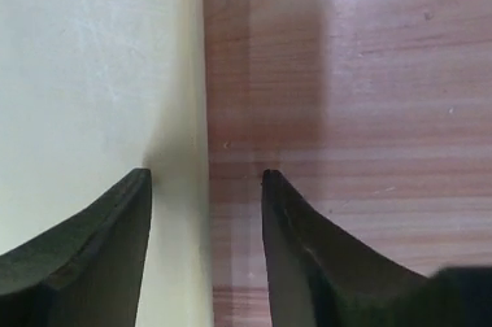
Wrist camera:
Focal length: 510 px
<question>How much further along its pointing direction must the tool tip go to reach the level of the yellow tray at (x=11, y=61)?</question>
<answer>0.022m in the pointing direction.</answer>
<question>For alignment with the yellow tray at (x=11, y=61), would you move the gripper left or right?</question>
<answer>The answer is left.</answer>
